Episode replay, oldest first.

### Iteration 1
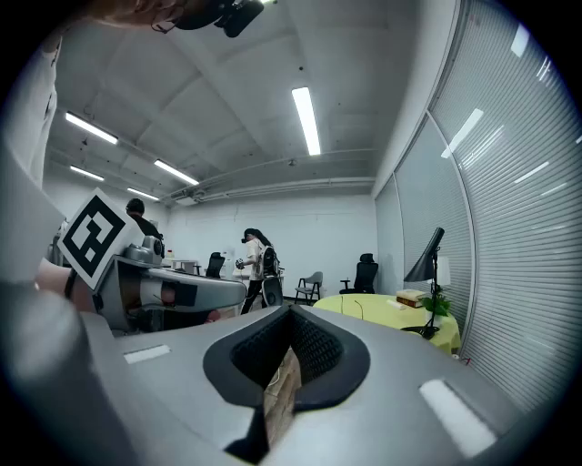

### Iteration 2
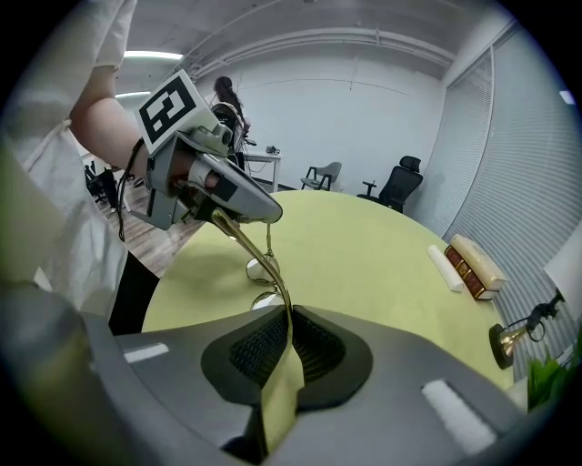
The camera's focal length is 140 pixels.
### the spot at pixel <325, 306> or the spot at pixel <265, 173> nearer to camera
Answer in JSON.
{"value": "spot at pixel <325, 306>"}

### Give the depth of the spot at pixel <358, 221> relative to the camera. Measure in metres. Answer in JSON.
{"value_m": 0.42}

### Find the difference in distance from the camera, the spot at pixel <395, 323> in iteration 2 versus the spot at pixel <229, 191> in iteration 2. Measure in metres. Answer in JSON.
{"value_m": 0.04}

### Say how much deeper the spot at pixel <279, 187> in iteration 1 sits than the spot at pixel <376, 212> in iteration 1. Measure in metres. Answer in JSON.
{"value_m": 0.56}

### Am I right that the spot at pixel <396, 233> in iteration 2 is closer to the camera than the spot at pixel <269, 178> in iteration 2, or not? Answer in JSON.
{"value": true}

